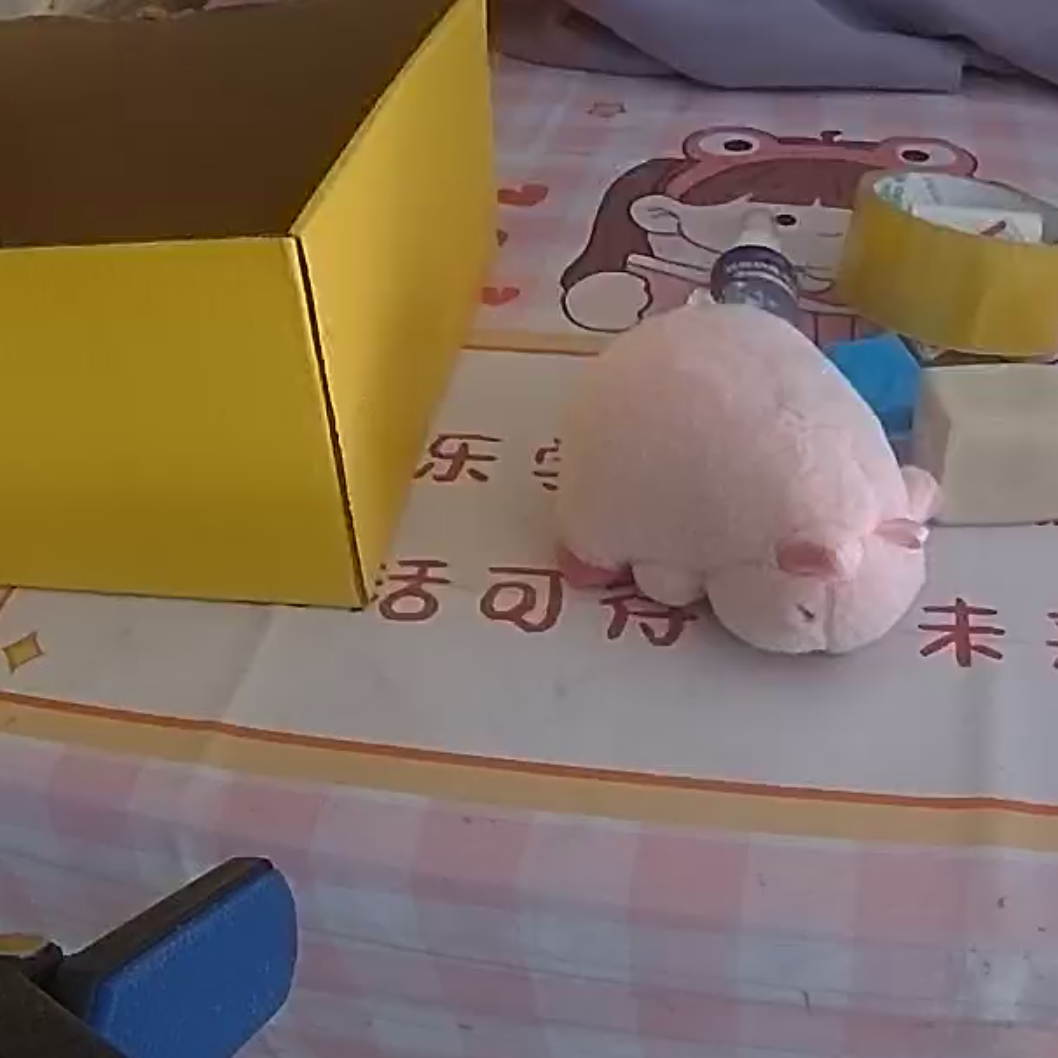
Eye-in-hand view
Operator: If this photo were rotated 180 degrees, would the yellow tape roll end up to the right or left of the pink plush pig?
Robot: Left.
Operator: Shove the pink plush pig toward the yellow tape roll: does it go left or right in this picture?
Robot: Right.
